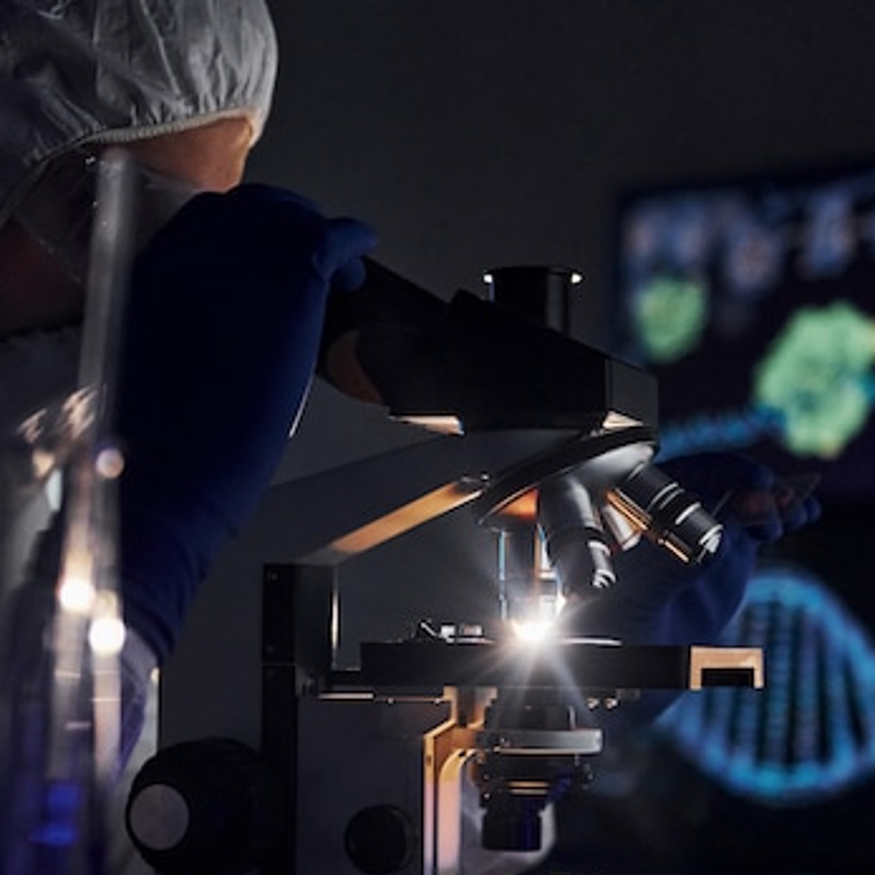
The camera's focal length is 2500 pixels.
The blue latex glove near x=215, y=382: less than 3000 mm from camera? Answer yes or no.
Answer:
Yes.
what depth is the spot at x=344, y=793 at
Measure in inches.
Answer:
50.0 in.
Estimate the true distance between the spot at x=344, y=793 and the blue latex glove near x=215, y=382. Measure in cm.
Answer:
22.1 cm.
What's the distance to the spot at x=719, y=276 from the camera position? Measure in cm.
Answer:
212.6 cm.
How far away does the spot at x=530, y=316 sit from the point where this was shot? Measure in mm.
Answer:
1277 mm.
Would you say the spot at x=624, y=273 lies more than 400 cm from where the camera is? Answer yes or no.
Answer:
No.
